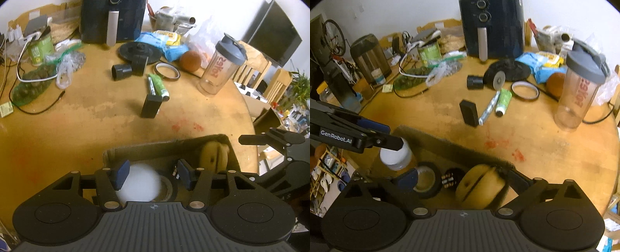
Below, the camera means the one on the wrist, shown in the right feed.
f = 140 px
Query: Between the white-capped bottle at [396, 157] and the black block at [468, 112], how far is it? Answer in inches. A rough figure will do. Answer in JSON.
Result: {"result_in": 6}
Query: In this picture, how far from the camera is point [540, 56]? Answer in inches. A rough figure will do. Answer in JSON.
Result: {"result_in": 16}
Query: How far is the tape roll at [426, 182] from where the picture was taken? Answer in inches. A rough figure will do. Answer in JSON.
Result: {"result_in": 10}
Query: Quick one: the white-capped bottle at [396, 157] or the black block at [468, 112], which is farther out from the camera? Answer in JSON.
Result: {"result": "black block"}
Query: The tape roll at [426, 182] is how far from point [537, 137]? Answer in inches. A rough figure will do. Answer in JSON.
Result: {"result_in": 10}
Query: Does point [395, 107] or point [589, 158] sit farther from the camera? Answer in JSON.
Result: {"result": "point [395, 107]"}
